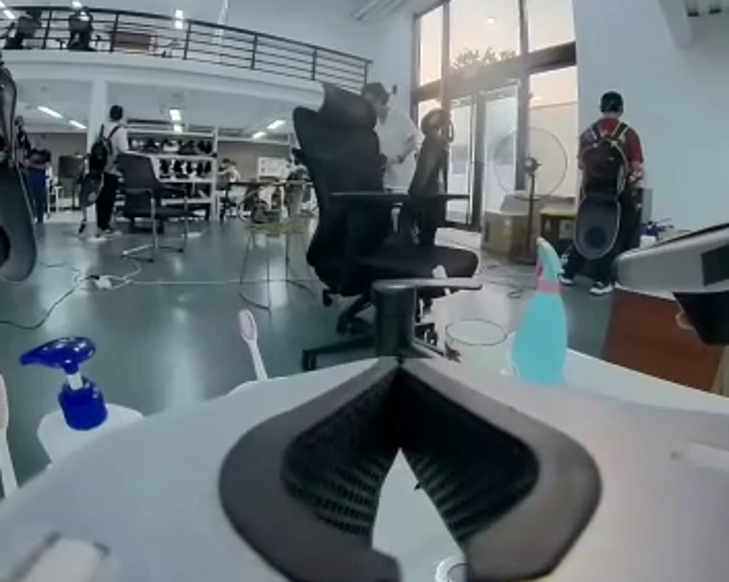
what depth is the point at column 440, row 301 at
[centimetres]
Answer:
The camera is 205.2 centimetres from the point at column 440, row 301.
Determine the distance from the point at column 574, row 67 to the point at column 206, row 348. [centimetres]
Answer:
I get 460.1 centimetres.
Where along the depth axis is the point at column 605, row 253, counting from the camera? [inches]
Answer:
It's 77.8 inches away.
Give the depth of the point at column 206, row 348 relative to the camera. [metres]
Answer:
Roughly 1.371 metres from the viewpoint.
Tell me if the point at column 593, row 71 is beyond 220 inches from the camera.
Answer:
No
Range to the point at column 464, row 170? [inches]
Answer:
Roughly 177.3 inches.
